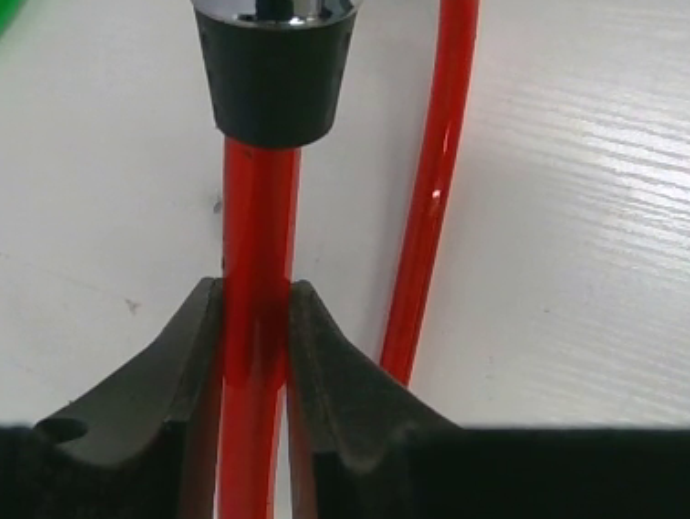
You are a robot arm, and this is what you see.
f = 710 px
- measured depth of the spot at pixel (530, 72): 25.3 centimeters
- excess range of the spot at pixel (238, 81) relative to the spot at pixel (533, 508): 6.3 centimeters
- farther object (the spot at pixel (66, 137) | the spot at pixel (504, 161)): The spot at pixel (66, 137)
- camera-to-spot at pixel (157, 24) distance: 28.6 centimeters
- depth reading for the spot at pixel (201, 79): 28.3 centimeters
